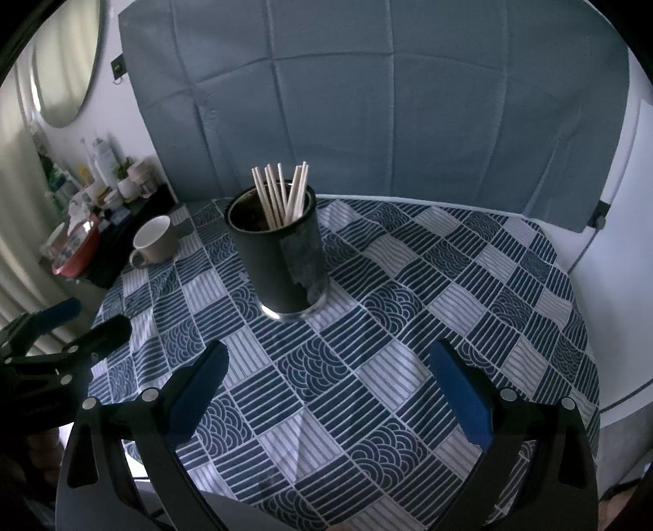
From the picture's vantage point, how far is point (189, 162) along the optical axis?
521mm

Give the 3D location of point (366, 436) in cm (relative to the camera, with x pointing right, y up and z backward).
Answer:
(4.8, -19.4, -24.7)

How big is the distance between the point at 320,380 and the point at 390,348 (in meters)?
0.102

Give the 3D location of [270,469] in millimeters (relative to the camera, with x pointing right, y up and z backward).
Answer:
(-66, -235, -224)

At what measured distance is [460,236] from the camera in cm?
44.3

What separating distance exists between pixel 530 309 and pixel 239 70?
0.680m

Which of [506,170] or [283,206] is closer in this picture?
[283,206]

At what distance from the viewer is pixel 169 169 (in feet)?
1.784

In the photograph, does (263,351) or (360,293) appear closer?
(263,351)

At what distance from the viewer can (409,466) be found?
21.4 centimetres

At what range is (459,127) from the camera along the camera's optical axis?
0.358 m

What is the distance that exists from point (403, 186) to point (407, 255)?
170 mm

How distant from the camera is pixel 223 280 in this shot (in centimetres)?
41.9

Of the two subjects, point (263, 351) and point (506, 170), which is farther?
point (506, 170)

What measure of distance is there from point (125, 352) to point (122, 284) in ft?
0.613

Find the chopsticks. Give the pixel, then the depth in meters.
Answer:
(282, 194), 0.305 meters

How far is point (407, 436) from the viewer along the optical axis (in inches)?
9.42

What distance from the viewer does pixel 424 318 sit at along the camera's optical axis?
34.3 cm
